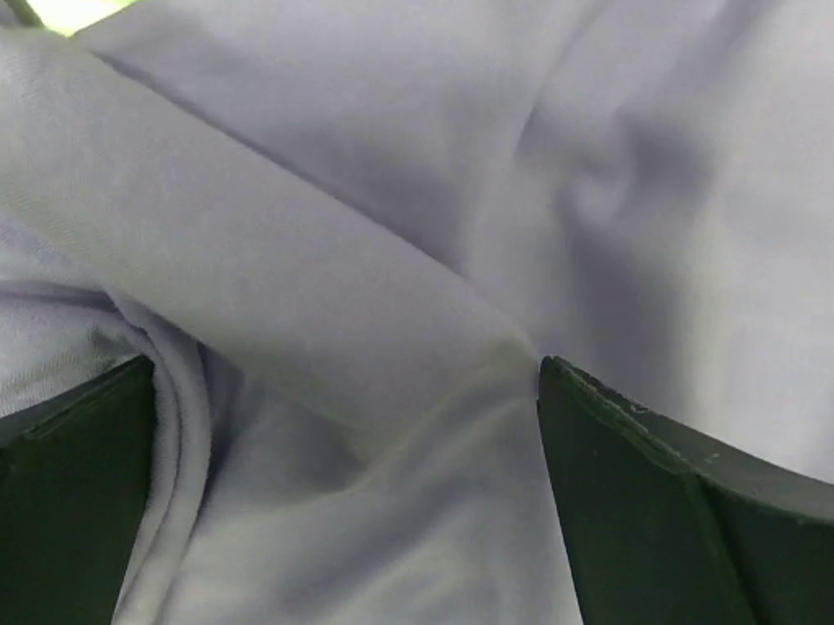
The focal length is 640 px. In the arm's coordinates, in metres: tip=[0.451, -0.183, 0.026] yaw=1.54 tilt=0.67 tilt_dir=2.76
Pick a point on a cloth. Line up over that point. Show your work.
Cloth: at (439, 142)
Spot straight below the gripper: (352, 368)
Error right in the image ≈ 0.021 m
Error up in the image ≈ 0.051 m
Image right, in the arm's axes = (cos(yaw), sin(yaw)) = (cos(1.54), sin(1.54)) = (0.031, 1.000)
Image up, in the arm's axes = (-sin(yaw), cos(yaw)) = (-1.000, 0.031)
Move = error right × image right + error up × image up = 0.021 × (0.031, 1.000) + 0.051 × (-1.000, 0.031) = (-0.050, 0.023) m
Goal = tip + move = (0.451, -0.183) + (-0.050, 0.023) = (0.401, -0.160) m
Length of the move = √((-0.050)² + 0.023²) = 0.055 m
Lined up to begin with (within 0.02 m)? 0.055 ≥ 0.02, so no
